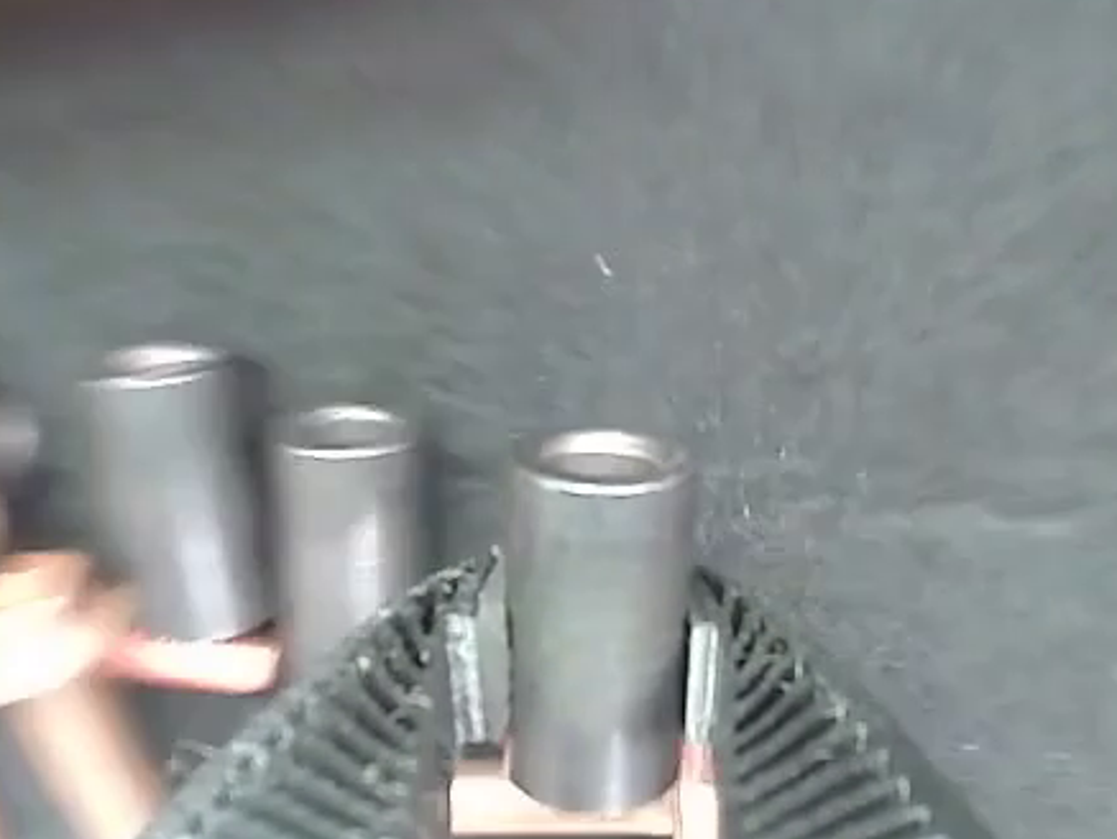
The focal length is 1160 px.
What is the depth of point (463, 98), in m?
0.142
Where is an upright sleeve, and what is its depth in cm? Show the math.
Location: (601, 538)
Endpoints: (509, 622), (683, 622)
Span in pixels = 683 - 509 = 174 px
Real span: about 1.8 cm
Depth = focal length * real span / span in pixels = 1160 * 1.8 / 174 = 12.0 cm
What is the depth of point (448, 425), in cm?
15.7
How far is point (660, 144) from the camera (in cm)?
14.3
